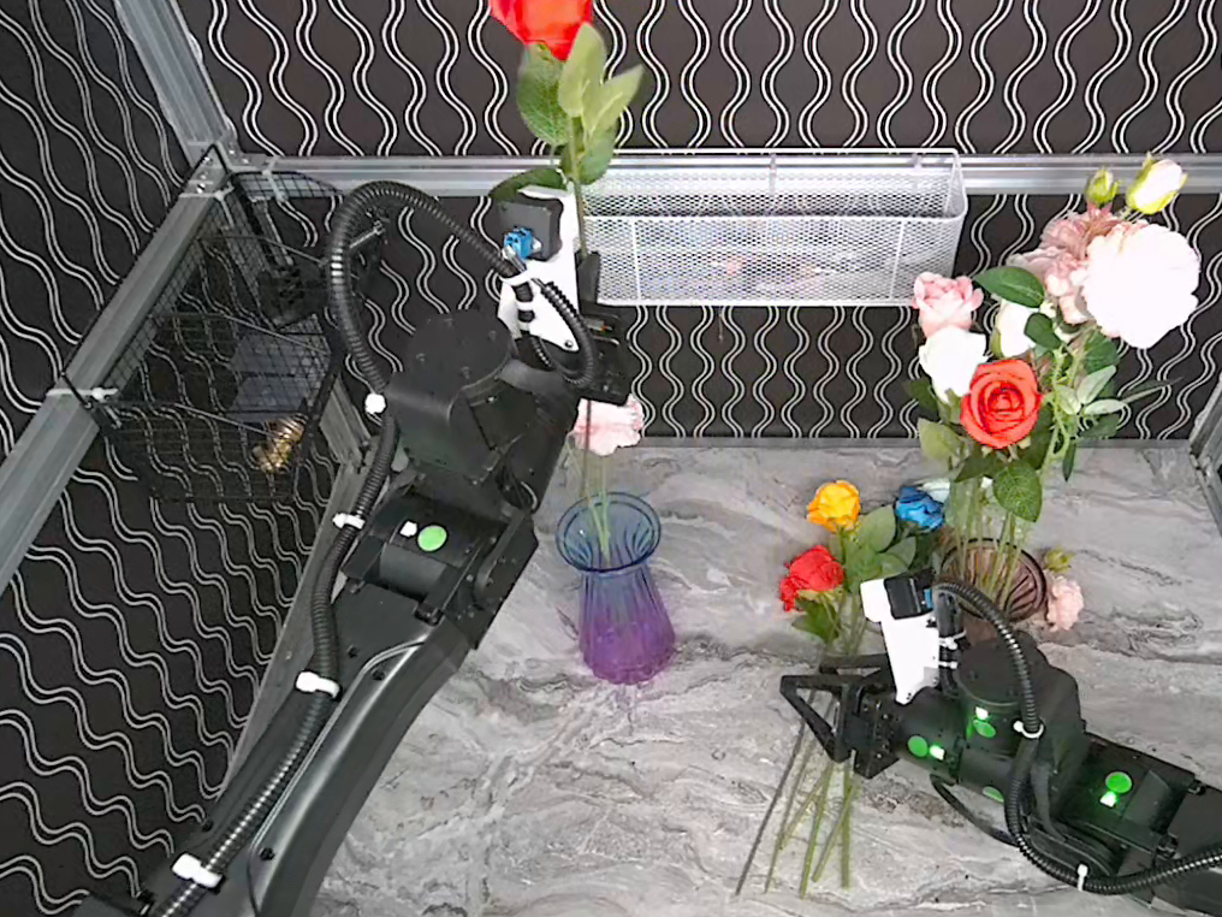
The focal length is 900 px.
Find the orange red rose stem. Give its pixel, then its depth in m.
(1002, 401), 0.636 m
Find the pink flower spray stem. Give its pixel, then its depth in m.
(1019, 366), 0.635 m
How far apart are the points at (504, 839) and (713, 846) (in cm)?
20.7
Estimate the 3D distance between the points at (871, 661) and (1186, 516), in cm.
64.8
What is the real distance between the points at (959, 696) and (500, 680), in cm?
59.3
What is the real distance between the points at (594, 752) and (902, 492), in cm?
46.8
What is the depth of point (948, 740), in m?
0.621
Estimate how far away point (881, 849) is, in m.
0.881
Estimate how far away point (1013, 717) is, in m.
0.533
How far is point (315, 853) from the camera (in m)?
0.435
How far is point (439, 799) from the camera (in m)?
0.913
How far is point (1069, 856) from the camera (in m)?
0.552
